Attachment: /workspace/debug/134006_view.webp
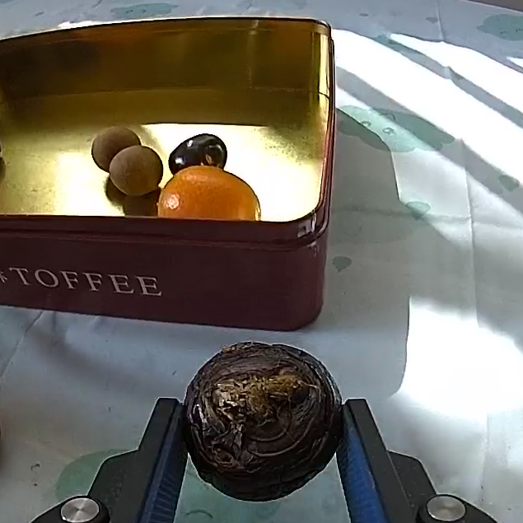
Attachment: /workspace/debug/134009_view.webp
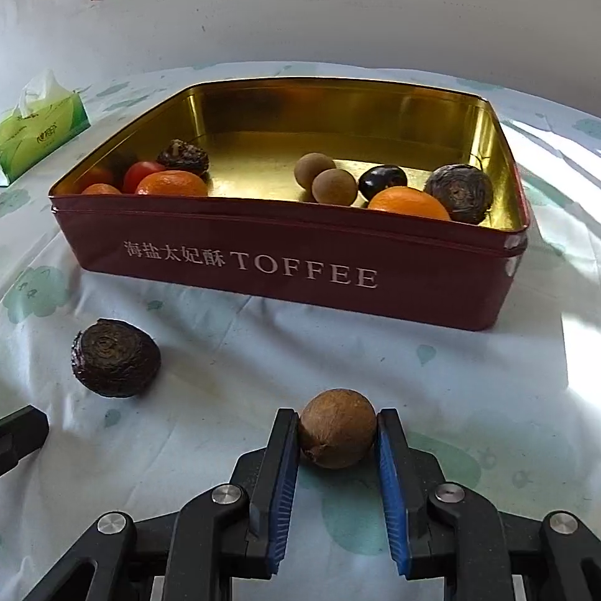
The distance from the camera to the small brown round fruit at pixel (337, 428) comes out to 107 mm.
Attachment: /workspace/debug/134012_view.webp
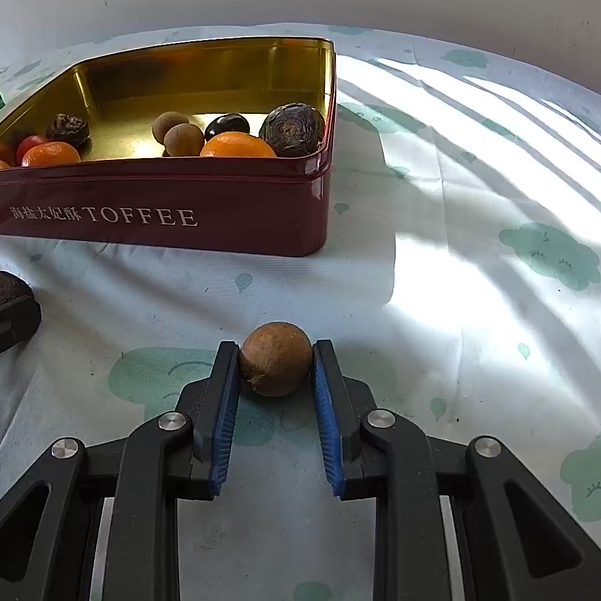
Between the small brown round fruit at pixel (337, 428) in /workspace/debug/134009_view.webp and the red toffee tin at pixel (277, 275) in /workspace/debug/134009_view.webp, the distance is 75 mm.
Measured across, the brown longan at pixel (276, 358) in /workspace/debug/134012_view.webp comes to 23 mm.
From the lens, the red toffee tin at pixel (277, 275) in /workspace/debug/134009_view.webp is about 157 mm away.
